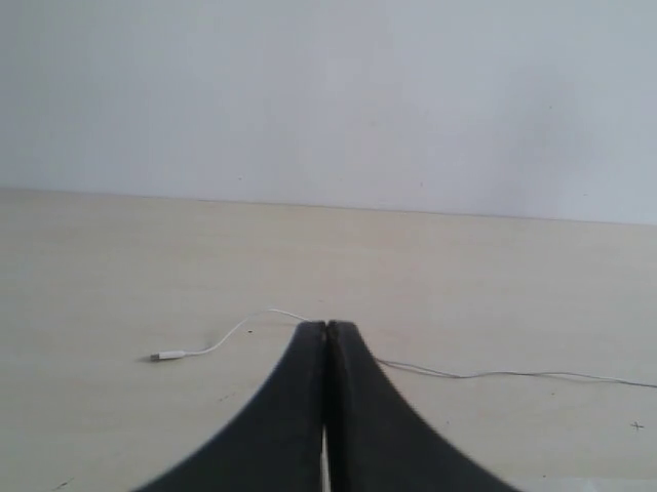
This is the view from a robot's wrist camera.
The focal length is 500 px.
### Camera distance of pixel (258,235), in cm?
Depth: 63.2 cm.

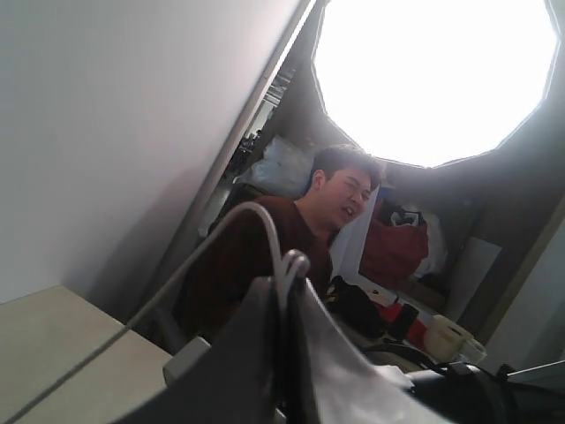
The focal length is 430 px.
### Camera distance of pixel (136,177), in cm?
Depth: 94.8 cm.

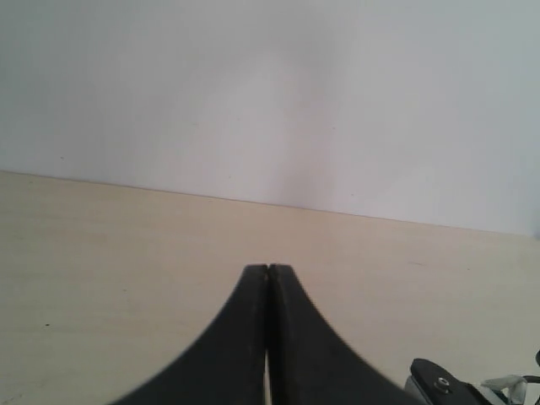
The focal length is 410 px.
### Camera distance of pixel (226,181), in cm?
Depth: 70.6 cm.

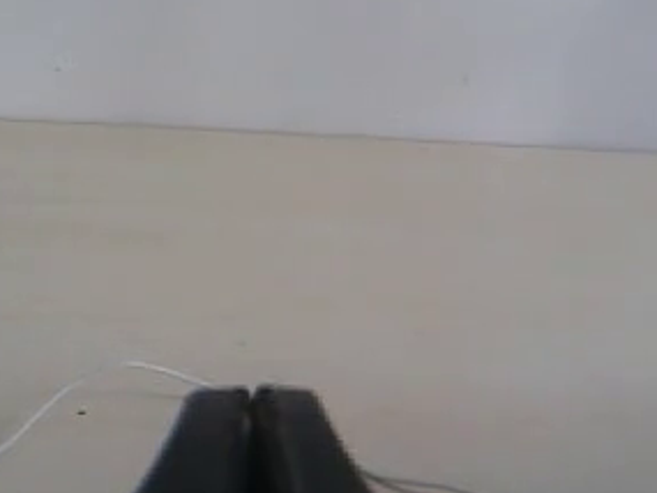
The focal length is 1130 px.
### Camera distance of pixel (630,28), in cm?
Depth: 72.1 cm.

